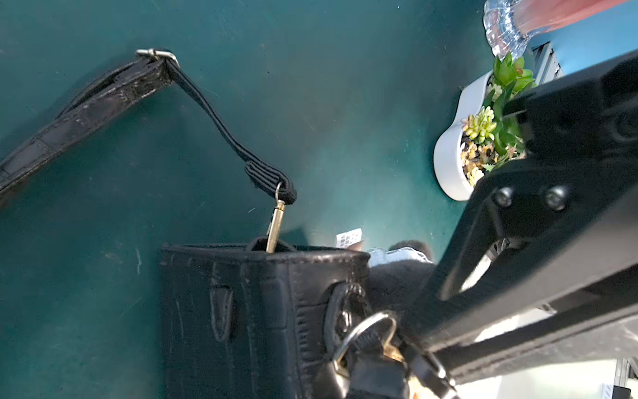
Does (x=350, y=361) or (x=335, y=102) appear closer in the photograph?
(x=350, y=361)

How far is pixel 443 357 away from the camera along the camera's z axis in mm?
97

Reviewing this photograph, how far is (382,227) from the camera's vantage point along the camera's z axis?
0.29 meters

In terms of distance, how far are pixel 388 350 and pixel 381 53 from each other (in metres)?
0.28

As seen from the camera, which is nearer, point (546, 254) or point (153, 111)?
point (546, 254)

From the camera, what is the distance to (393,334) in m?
0.11

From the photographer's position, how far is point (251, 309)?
11.5cm

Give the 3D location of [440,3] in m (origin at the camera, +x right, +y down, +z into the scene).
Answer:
(0.142, -0.210, 0.369)

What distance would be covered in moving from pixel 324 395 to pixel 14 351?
16.3 cm

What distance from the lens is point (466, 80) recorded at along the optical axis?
381 mm

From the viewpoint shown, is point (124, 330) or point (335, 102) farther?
point (335, 102)

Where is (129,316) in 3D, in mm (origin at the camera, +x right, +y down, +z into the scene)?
(-109, 64, 184)

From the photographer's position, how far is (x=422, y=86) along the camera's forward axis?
1.109 ft

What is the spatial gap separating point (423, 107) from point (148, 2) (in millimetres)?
251

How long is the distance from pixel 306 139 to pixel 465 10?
29.5 centimetres

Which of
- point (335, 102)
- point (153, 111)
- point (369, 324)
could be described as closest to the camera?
point (369, 324)

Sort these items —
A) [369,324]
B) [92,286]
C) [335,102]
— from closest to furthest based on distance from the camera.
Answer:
[369,324] → [92,286] → [335,102]

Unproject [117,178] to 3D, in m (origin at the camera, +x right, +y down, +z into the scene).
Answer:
(-0.116, -0.010, 0.192)

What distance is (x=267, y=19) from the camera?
254 mm

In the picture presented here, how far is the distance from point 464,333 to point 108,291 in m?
0.19

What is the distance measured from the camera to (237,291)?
123 millimetres

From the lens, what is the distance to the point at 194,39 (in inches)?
8.85

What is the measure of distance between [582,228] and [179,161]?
0.21 metres
